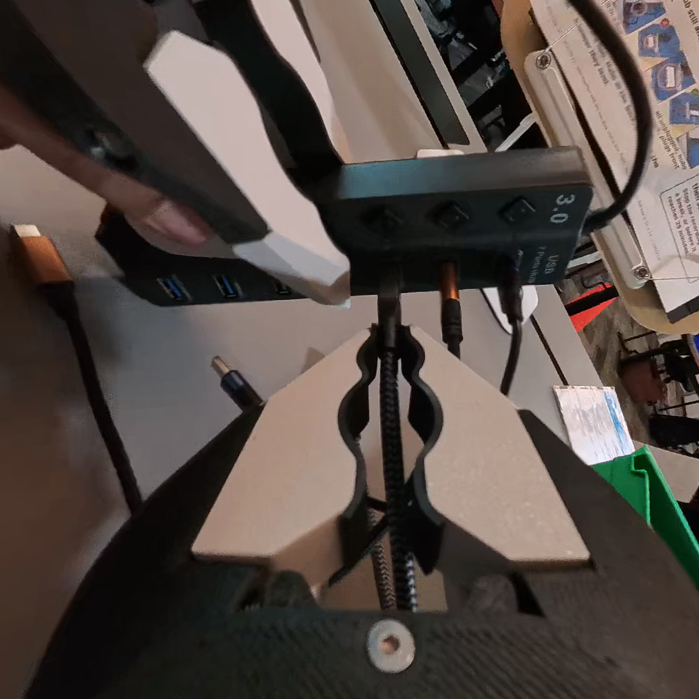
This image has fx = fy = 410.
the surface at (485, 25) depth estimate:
1.692 meters
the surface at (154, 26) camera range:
0.083 meters
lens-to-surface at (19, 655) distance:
0.124 meters
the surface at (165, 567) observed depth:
0.064 meters
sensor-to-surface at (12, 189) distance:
0.169 meters
